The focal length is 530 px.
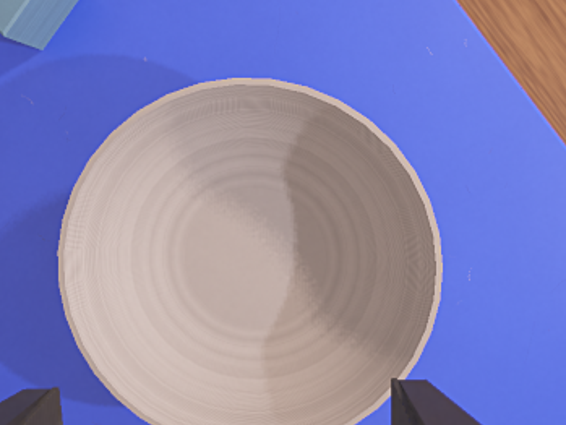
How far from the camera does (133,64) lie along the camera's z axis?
286mm

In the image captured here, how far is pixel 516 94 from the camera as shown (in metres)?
0.28

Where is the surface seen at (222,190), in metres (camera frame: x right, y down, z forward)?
(-0.033, -0.012, 0.289)

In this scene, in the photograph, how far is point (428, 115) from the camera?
11.24 inches

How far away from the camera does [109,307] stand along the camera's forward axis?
279 mm

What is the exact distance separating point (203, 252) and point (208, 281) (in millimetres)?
17

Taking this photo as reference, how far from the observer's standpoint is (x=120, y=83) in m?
0.29

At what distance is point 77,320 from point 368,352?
0.15 meters

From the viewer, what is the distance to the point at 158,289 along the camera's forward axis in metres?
0.29

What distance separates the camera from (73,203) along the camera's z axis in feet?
0.83

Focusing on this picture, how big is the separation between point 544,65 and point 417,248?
2.877 feet

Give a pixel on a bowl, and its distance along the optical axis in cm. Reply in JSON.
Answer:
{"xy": [250, 265], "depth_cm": 29.5}

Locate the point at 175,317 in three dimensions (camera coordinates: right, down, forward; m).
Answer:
(-0.061, 0.059, 0.297)

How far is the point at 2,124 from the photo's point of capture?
29.2 centimetres
